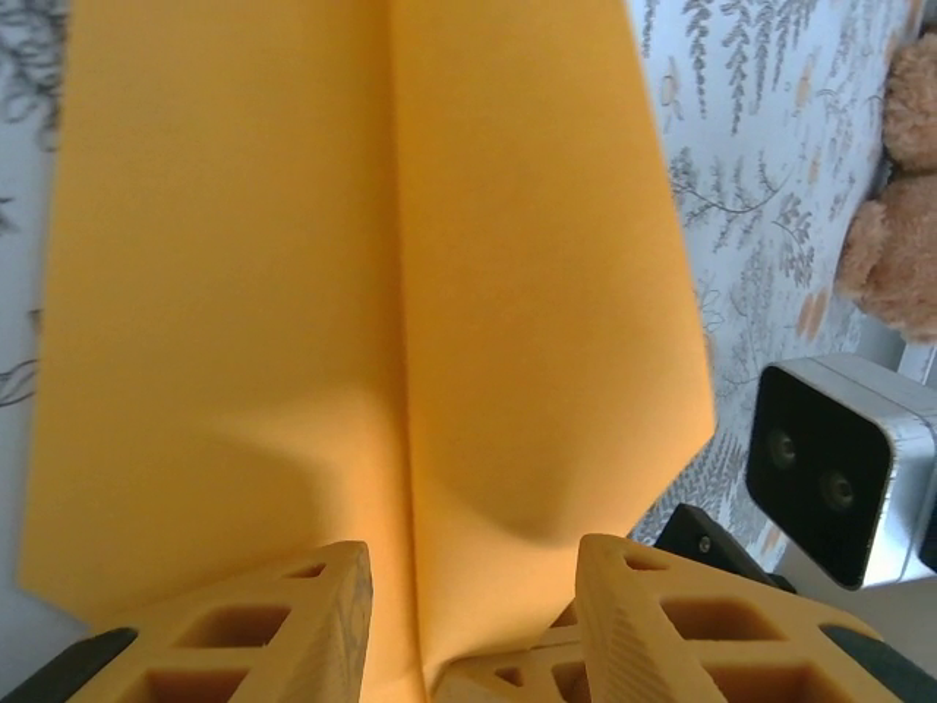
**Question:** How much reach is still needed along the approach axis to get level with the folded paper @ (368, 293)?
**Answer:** About 2.0 cm

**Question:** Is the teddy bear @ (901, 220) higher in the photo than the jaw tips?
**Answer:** Yes

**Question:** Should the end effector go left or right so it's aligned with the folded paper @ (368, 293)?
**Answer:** Left

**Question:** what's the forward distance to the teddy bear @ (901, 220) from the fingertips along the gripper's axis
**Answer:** About 31.4 cm

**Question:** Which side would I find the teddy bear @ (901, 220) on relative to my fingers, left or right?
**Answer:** Right

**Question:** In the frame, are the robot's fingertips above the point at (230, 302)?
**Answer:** No

